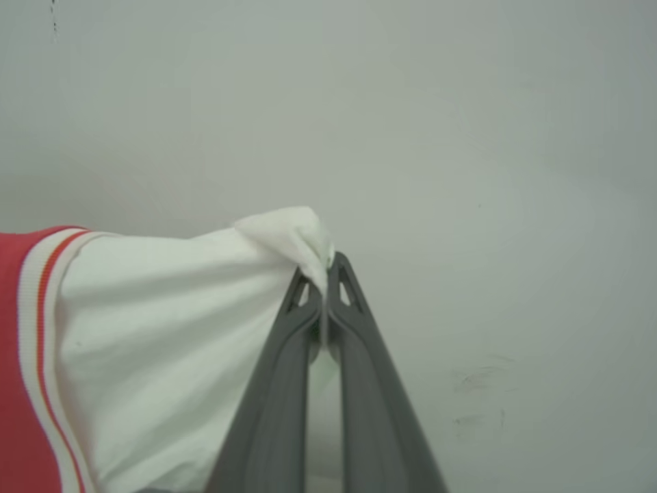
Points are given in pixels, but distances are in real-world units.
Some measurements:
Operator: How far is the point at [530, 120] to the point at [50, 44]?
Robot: 56.1 cm.
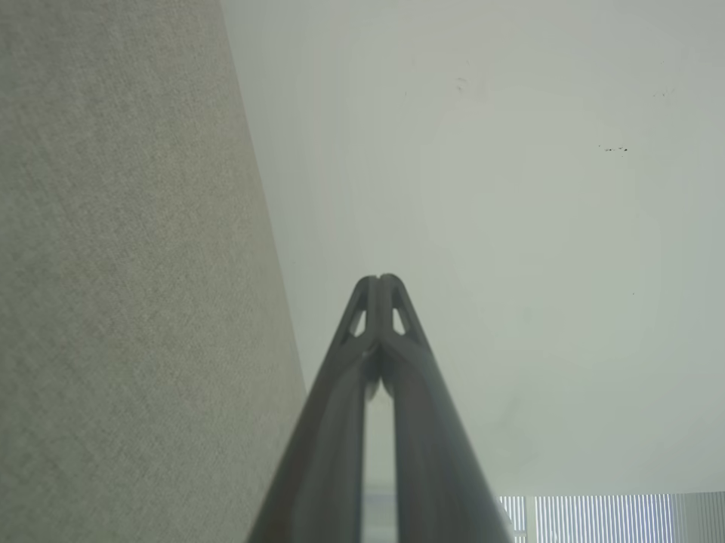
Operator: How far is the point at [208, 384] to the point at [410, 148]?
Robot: 43.6 cm.
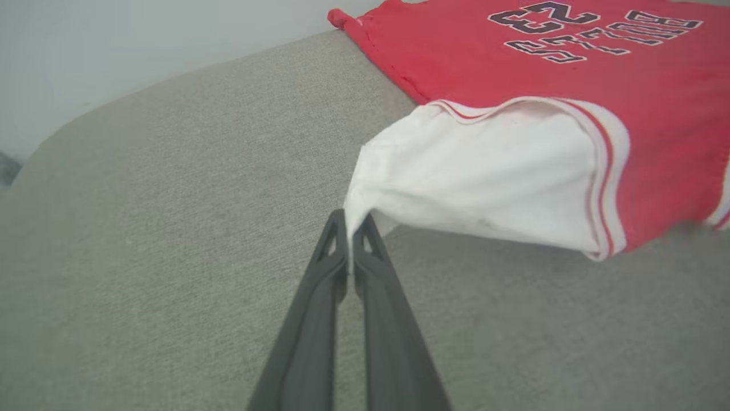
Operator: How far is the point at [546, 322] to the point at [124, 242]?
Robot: 27.7 cm.
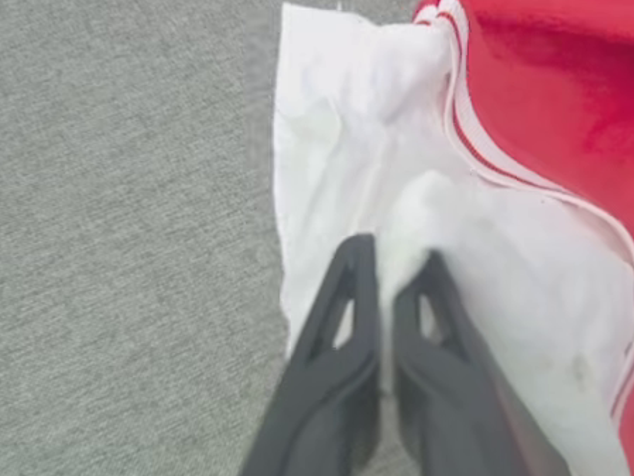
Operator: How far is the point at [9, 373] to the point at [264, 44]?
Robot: 12.8 cm.
